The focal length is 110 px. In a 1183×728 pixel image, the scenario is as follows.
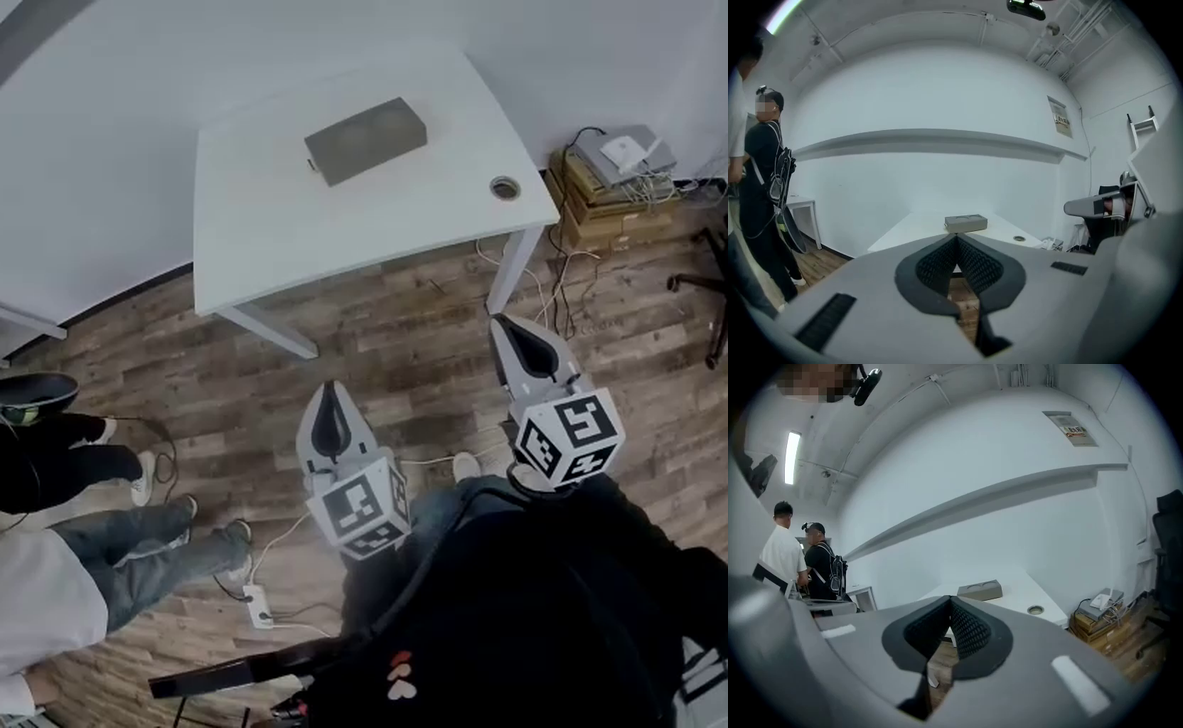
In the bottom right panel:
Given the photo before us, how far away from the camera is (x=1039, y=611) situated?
0.306 metres

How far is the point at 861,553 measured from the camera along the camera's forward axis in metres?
1.796

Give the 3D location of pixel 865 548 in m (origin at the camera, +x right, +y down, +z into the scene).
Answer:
(-1.673, 0.101, 1.714)

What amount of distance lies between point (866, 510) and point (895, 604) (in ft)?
5.166

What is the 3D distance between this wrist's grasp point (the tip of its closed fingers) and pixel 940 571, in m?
1.010

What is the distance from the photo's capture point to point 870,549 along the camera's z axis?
1636 millimetres

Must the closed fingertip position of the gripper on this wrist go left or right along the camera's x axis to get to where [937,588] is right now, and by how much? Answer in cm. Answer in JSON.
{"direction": "left", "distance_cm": 14.6}

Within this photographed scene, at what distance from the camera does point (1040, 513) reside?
28.51 inches

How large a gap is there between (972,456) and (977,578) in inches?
42.56

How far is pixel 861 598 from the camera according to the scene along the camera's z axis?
5.939 feet

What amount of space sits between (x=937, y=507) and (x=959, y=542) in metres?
0.380

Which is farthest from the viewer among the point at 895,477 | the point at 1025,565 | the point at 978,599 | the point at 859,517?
the point at 859,517

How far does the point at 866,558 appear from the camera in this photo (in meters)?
1.717

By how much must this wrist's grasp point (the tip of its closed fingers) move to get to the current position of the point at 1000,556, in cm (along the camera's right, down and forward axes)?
(40.2, 6.3, 75.0)

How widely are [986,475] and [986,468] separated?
6.7 cm

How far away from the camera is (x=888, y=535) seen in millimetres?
1408

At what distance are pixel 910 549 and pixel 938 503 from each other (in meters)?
0.666

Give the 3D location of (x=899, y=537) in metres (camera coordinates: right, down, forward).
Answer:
(-0.701, -0.070, 1.316)

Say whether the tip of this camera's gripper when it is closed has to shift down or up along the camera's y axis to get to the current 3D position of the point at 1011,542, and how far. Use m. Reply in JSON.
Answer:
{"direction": "up", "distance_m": 0.056}

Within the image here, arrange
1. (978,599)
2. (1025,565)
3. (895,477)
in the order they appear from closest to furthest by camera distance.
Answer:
(978,599) < (1025,565) < (895,477)

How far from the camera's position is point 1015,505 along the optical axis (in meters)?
0.805

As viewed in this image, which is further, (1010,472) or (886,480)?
(886,480)

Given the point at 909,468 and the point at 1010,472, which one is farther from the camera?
the point at 909,468

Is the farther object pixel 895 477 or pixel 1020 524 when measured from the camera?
pixel 895 477

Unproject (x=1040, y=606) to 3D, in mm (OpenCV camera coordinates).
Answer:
(357, 261, 332)

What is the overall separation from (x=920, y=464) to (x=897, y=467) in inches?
17.87

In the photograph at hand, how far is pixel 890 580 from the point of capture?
1.407 metres
